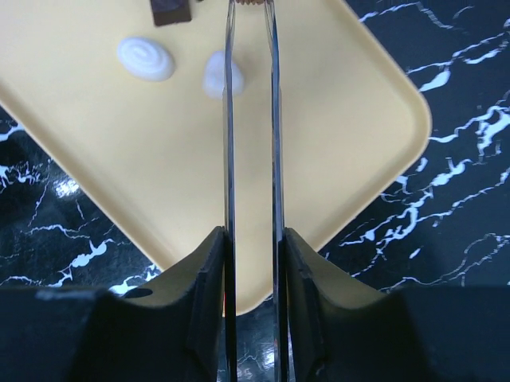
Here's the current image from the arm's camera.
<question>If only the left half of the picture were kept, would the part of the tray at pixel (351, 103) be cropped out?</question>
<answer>Yes.</answer>
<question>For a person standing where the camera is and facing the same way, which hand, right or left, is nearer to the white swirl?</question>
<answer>Left.</answer>
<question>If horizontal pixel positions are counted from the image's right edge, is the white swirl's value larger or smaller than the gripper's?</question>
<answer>Larger.</answer>
